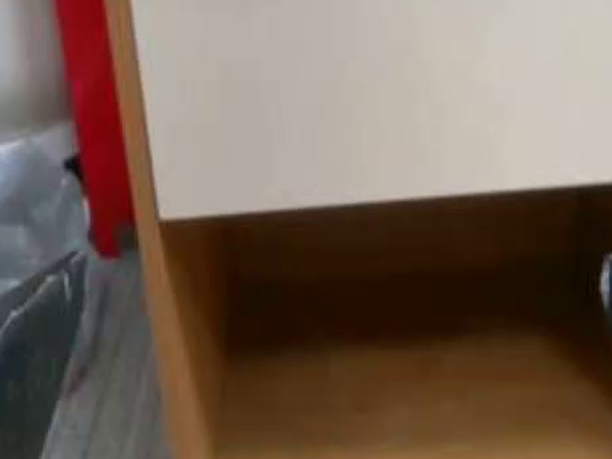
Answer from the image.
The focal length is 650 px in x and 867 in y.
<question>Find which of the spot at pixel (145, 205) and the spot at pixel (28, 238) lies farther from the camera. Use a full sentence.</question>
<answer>For the spot at pixel (145, 205) versus the spot at pixel (28, 238), the deeper object is the spot at pixel (28, 238).</answer>
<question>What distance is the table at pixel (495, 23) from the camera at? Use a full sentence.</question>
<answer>In camera coordinates, the table at pixel (495, 23) has a depth of 31.7cm.</answer>
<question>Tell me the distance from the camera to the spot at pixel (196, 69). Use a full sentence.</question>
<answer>From the look of it, the spot at pixel (196, 69) is 32.2cm from the camera.</answer>
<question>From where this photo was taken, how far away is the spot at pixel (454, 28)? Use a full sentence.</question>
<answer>The spot at pixel (454, 28) has a depth from the camera of 31.7cm.</answer>
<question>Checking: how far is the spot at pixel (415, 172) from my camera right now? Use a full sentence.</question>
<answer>From the viewpoint of this photo, the spot at pixel (415, 172) is 34.4cm away.</answer>
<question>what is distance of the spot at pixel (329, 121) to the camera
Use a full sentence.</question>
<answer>The distance from the camera to the spot at pixel (329, 121) is 33.3cm.</answer>
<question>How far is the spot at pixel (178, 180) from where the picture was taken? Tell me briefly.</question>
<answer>The spot at pixel (178, 180) sits 34.3cm from the camera.</answer>
